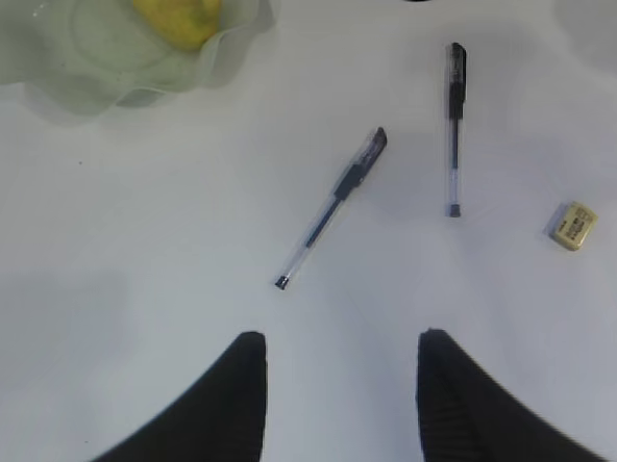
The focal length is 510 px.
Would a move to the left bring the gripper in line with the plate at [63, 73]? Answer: Yes
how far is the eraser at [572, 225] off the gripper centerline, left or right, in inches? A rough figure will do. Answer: Right 7 in
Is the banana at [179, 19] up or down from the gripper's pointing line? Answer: Up
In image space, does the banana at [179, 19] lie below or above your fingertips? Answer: Above
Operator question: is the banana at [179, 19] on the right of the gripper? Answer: No
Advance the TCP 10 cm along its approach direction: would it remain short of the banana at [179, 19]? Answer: Yes
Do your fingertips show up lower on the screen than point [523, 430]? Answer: No
